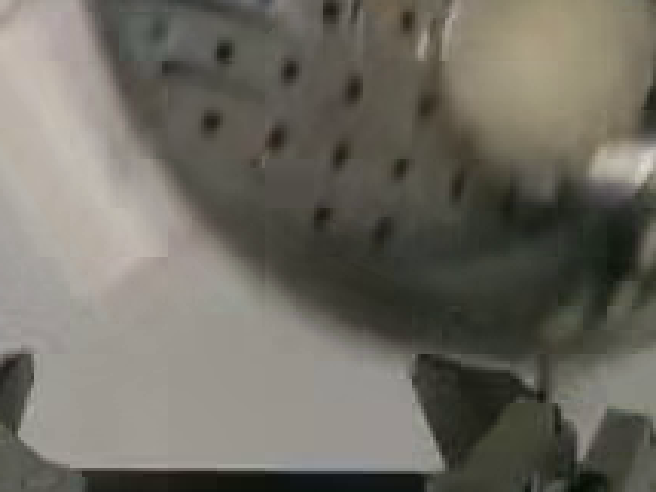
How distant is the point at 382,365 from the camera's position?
1.839 ft

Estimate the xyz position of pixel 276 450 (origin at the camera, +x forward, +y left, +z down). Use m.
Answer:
(0.547, 0.030, 0.107)

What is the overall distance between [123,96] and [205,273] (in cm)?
25.3

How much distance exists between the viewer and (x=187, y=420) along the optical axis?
52.0 centimetres

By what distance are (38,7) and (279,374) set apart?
1.059ft

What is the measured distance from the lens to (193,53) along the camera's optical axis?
0.32 meters

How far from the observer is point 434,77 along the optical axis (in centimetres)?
36.1

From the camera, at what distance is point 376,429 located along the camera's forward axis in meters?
0.57

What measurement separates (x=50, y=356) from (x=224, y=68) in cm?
21.3

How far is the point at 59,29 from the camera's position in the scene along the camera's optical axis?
245mm

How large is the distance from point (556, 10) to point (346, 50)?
0.228 ft

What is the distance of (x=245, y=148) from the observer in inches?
13.39

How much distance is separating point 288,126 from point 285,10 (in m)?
0.04

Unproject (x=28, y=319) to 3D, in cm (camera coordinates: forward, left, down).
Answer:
(47.0, 14.4, 3.5)

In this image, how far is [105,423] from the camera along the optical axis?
1.646ft

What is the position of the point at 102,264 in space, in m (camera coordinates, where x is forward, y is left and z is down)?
(0.276, 0.064, 0.005)

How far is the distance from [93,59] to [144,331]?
265 millimetres

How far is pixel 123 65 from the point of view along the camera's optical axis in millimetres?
249
